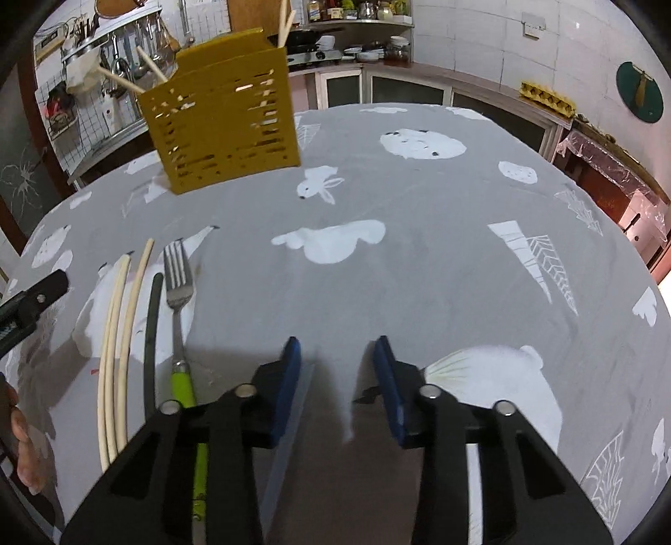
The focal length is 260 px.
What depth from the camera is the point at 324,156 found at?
0.257 meters

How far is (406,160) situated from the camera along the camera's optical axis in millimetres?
247

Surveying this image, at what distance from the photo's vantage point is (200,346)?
0.130 m

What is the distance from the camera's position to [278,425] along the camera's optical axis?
68mm

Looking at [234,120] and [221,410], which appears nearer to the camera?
[221,410]

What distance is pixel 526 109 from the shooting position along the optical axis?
64.5 cm

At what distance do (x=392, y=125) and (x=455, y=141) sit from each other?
3.56 inches

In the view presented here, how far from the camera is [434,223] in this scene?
0.183 metres

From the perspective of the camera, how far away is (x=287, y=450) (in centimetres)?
9.6

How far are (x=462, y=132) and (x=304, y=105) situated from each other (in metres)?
1.101

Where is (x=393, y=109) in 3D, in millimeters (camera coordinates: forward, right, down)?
(359, 94, -276)

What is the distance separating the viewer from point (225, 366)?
0.123 metres

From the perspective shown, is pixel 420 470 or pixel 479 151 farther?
pixel 479 151

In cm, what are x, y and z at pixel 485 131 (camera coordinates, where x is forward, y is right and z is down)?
(32.8, 24.7, -23.8)

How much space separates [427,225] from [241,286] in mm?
138

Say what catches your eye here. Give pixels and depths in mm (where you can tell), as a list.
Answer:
- flat grey strip [289,432]
- green-handled fork [178,285]: 157 mm
- dark stick [150,327]: 136 mm
- yellow slotted utensil holder [222,122]: 199 mm
- table [419,272]: 155 mm

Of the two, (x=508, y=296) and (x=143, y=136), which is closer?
(x=508, y=296)

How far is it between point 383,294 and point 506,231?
12.4 cm
